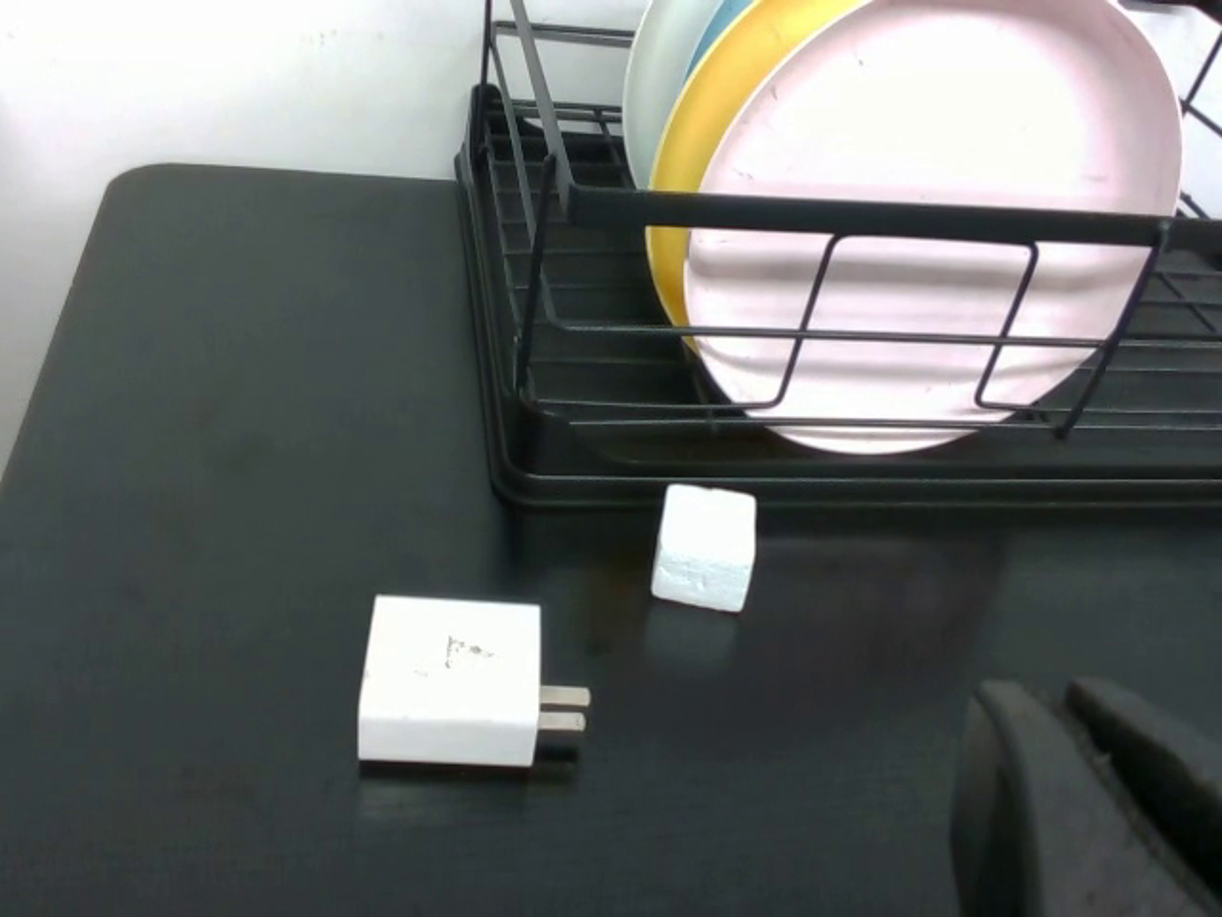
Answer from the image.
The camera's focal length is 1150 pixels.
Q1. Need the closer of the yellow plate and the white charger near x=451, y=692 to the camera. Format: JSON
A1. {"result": "white charger"}

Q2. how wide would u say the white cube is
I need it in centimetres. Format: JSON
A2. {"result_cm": 3.5}

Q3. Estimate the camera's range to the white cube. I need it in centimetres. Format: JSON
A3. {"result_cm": 41.7}

